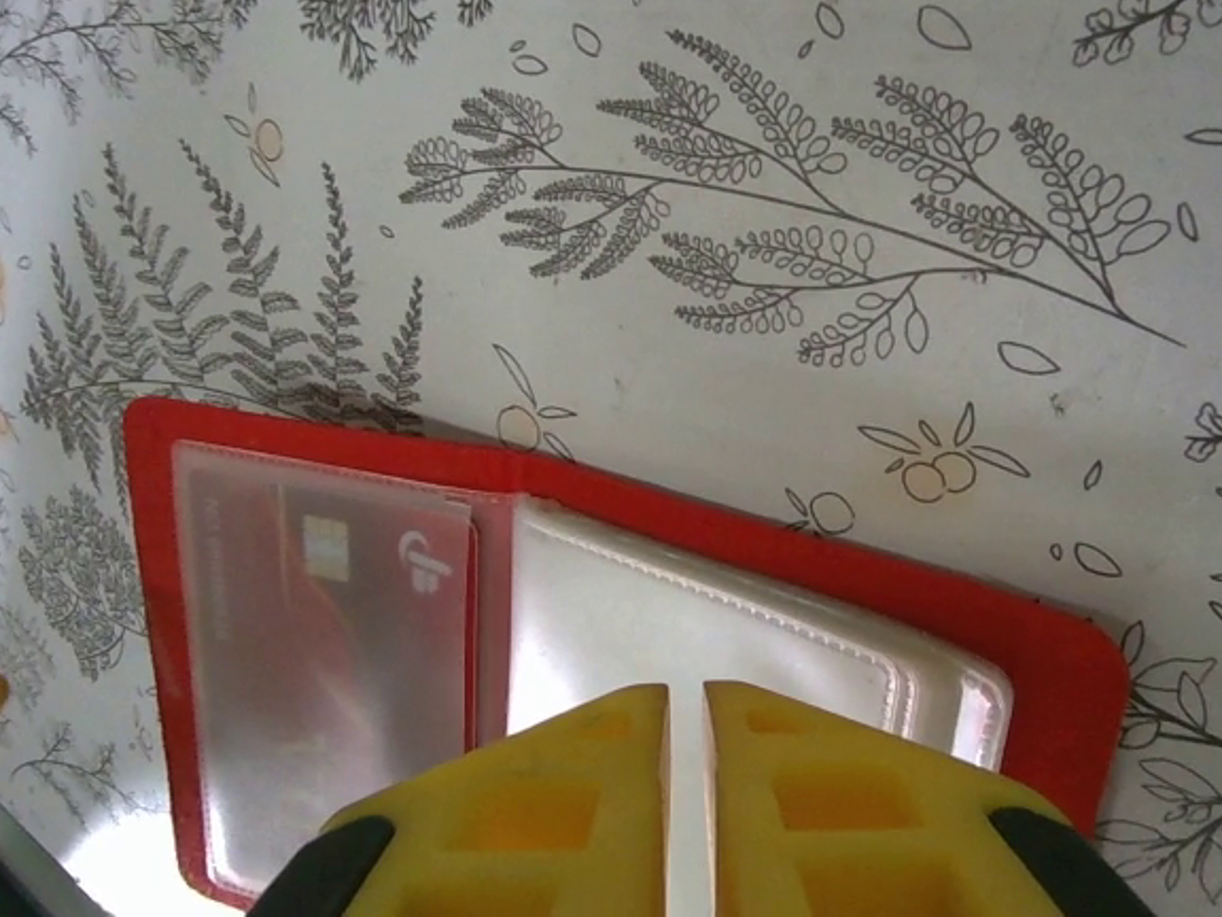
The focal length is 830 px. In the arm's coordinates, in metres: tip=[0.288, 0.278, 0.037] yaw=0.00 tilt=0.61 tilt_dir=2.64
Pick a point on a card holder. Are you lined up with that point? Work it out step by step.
Card holder: at (586, 620)
Spot straight below the gripper: (756, 659)
Error right in the picture ≈ -0.028 m
Error up in the picture ≈ -0.001 m
Picture right, in the arm's axes = (cos(yaw), sin(yaw)) = (cos(0.00), sin(0.00)) = (1.000, 0.000)
Picture up, in the arm's axes = (-sin(yaw), cos(yaw)) = (0.000, 1.000)
Move = error right × picture right + error up × picture up = -0.028 × (1.000, 0.000) + (-0.001) × (0.000, 1.000) = (-0.028, -0.001) m
Goal = tip + move = (0.288, 0.278) + (-0.028, -0.001) = (0.260, 0.277) m
Length of the move = √((-0.028)² + (-0.001)²) = 0.028 m
Lined up (within 0.02 m)? 0.028 ≥ 0.02, so no
